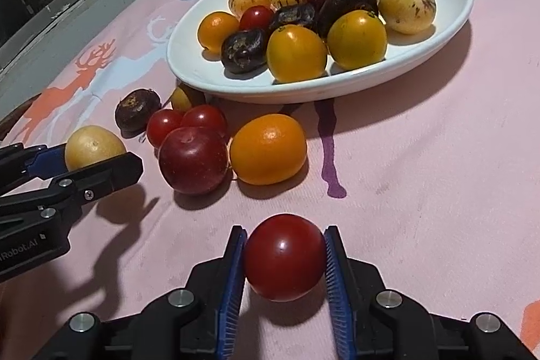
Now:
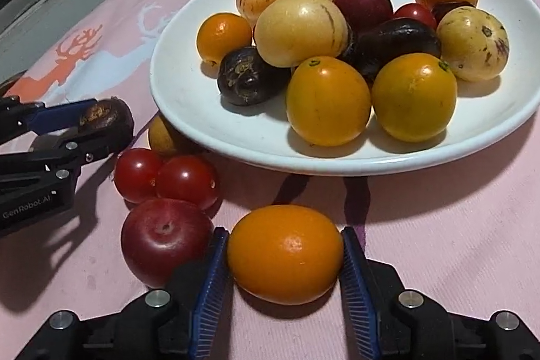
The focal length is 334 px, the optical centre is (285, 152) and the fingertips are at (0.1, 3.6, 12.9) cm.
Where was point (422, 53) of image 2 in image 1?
[358, 10]
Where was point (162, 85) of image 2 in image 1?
[180, 65]
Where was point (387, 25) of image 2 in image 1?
out of view
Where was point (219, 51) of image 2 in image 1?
[218, 38]
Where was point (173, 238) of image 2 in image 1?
[194, 145]
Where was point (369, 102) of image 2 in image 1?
[326, 50]
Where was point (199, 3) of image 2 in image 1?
[197, 9]
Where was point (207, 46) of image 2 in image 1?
[207, 37]
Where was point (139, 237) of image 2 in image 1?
[170, 146]
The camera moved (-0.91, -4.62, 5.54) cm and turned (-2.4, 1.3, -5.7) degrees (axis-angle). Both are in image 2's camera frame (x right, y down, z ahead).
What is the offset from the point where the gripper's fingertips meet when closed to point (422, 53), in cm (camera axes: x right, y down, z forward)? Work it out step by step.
Match in image 1: (358, 10)
Lens distortion: large, but it has little effect on this depth
With the camera's turn undone = (358, 10) rotated by (2.4, -1.3, 5.7) degrees = (366, 2)
Parallax in x = 366 - 422 = -56 px
Pixels from centre = 366 - 285 = 81 px
Depth = (focal length * move right - pixels from centre * move ahead) / parallax = (334 * (-0.91) - 81 * 5.54) / (-56) = (-303.94 - 448.74) / (-56) = -752.68 / (-56) = 13.4 cm
Right of the camera: about 6.0 cm
Down from the camera: about -4.4 cm
Offset = (right, down, depth) - fingertips = (6.0, -4.4, 13.4) - (0.1, 3.6, 12.9) = (5.9, -8.0, 0.5) cm
Is that point where the fingertips would close? no
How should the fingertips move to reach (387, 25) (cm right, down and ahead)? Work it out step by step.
Match in image 1: out of view, so can't triangulate
Depth by eye: about 14.2 cm
Right of the camera: about 4.7 cm
Down from the camera: about -5.9 cm
Offset = (right, down, depth) - fingertips = (4.7, -5.9, 14.2) - (0.1, 3.6, 12.9) = (4.6, -9.5, 1.3) cm
Is that point where the fingertips would close? no
